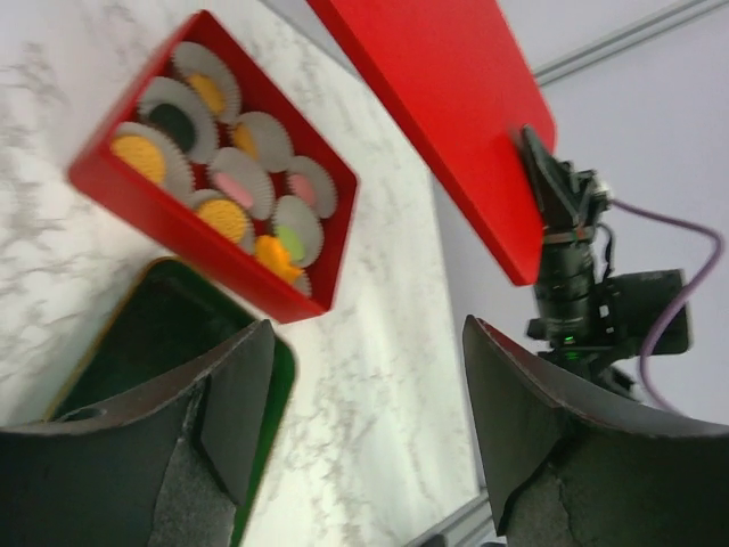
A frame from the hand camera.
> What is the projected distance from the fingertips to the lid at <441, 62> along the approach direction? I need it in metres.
About 0.184 m along the axis.
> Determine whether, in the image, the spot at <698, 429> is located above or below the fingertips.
The spot at <698, 429> appears below the fingertips in the image.
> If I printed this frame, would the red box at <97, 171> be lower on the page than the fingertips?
No.
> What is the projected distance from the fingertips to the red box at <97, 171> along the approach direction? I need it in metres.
About 0.176 m along the axis.
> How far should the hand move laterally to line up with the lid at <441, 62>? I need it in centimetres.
4.4 cm right, roughly.
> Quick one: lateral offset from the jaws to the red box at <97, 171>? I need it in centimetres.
Roughly 19.2 cm left.
